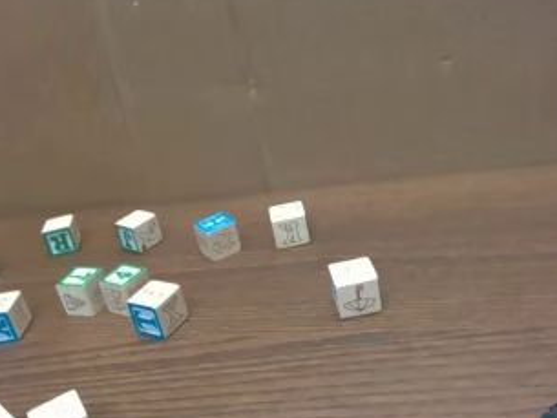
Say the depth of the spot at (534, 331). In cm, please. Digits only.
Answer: 37.7
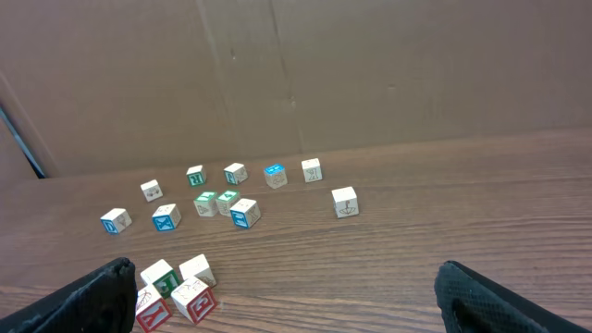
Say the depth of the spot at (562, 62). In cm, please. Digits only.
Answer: 47.4
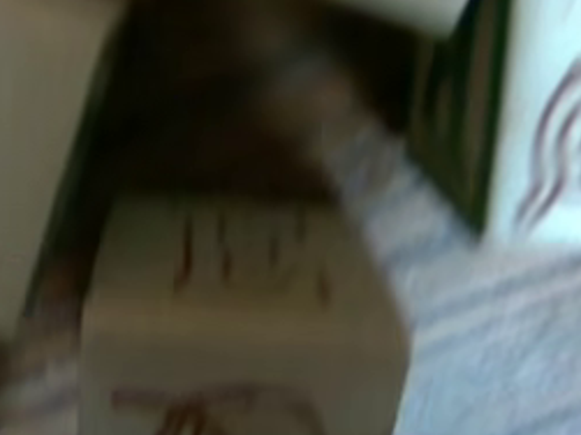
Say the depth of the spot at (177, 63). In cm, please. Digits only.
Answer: 8.8
